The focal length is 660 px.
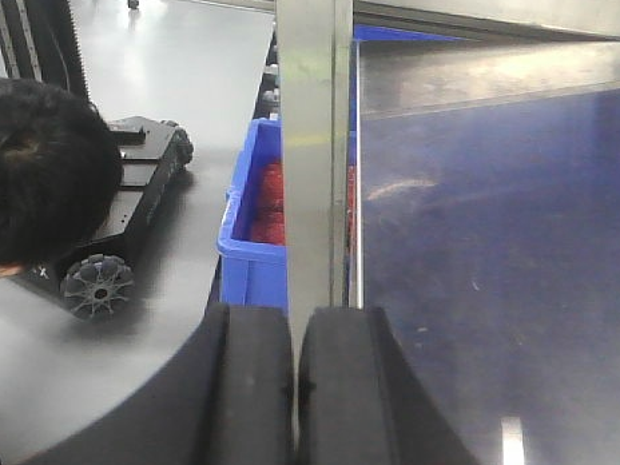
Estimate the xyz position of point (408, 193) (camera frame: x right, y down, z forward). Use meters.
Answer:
(0.054, -0.022, 0.361)

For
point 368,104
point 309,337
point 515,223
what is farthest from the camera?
point 368,104

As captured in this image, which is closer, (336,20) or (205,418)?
(205,418)

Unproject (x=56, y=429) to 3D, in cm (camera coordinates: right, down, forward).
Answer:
(-44.7, 34.7, 116.7)

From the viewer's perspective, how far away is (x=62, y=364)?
1286 millimetres

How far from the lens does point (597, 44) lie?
56.4 cm

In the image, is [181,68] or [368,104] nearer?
[368,104]

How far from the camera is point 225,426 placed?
8.2 centimetres

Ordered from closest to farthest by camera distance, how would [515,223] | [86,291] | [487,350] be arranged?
1. [487,350]
2. [515,223]
3. [86,291]

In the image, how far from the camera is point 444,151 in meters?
0.406

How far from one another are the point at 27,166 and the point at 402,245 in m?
0.386

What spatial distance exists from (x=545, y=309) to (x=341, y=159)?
318mm

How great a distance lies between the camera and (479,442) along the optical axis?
227mm

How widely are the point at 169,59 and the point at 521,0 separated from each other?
249.5cm

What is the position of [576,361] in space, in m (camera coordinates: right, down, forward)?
(0.102, 0.049, 0.262)

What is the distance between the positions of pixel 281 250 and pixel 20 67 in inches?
44.50

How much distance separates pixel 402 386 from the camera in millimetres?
90

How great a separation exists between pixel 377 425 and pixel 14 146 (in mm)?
560

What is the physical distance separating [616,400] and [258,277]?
0.525 m

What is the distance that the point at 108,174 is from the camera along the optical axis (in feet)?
2.026

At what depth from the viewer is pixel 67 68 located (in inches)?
60.52

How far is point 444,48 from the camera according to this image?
1.803 feet

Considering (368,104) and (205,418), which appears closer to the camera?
(205,418)
